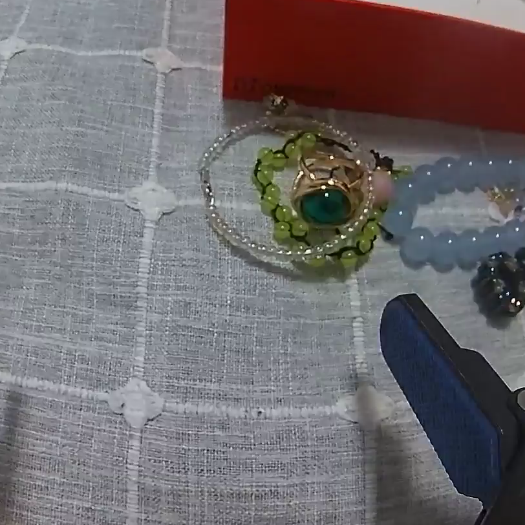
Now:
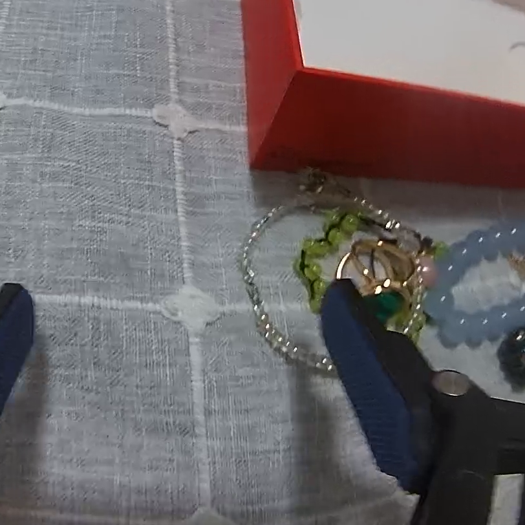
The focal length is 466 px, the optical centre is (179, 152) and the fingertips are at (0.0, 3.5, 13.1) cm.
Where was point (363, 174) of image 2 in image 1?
[332, 106]
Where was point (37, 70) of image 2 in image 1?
[55, 26]
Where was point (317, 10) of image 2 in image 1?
out of view
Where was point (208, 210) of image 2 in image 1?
[181, 128]
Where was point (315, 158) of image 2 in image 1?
[277, 84]
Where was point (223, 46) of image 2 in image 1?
[213, 7]
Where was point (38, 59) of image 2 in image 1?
[57, 19]
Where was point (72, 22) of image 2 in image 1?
out of view
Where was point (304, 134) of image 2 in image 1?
[264, 61]
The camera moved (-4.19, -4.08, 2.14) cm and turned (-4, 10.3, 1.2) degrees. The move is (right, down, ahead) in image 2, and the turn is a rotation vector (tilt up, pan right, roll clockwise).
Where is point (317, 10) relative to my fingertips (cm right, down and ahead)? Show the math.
In image 1: out of view, so can't triangulate
Depth ≈ 15.0 cm
Right of the camera ≈ 4.8 cm
Down from the camera ≈ -4.9 cm
Offset = (right, down, depth) - fingertips = (4.8, -4.9, 15.0) - (0.0, 3.5, 13.1) = (4.8, -8.4, 1.9) cm
Would the fingertips close on that exact spot? no
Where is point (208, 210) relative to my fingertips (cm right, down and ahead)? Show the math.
In image 1: (181, 128)
Lens distortion: small
With the camera's turn undone = (181, 128) rotated by (4, -10.3, -1.2) degrees = (95, 95)
Disparity in y = 95 - 210 = -115 px
Pixels from centre = 95 - 152 = -57 px
Depth = (focal length × move down - pixels from centre × move ahead) / disparity = (466 × (-4.08) - (-57) × 2.14) / (-115) = (-1901.28 - (-121.98)) / (-115) = -1779.3 / (-115) = 15.5 cm
Right of the camera = (x - centre x) × depth / focal length = (208 - 179) × 15.5 / 466 = 1.0 cm
Down from the camera = (y - centre y) × depth / focal length = (210 - 152) × 15.5 / 466 = 1.9 cm
Offset = (right, down, depth) - fingertips = (1.0, 1.9, 15.5) - (0.0, 3.5, 13.1) = (1.0, -1.6, 2.4) cm
Would the fingertips close on that exact spot? no
